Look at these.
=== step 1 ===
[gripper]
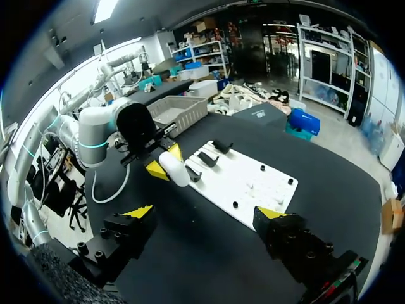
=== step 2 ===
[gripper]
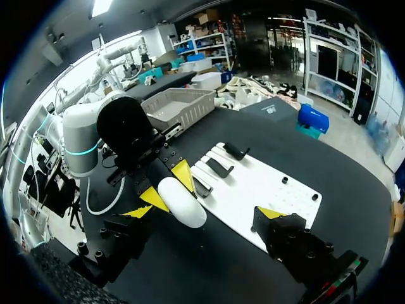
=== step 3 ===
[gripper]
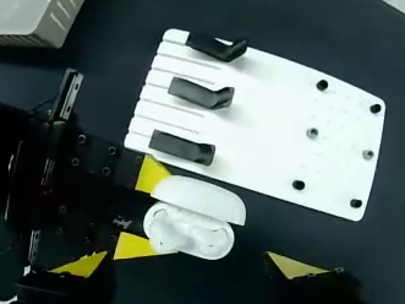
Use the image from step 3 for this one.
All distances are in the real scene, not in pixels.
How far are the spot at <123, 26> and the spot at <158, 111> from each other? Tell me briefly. Best guess: 13.8 cm.
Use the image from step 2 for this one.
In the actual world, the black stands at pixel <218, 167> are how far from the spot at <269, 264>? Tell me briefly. They're about 21.9 cm apart.
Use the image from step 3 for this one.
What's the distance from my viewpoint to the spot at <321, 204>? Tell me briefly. Maybe 26.9 cm.
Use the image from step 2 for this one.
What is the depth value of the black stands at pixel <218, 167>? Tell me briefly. That's 27.9 cm.
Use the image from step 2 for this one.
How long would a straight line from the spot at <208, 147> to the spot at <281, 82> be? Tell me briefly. The distance is about 339.2 cm.
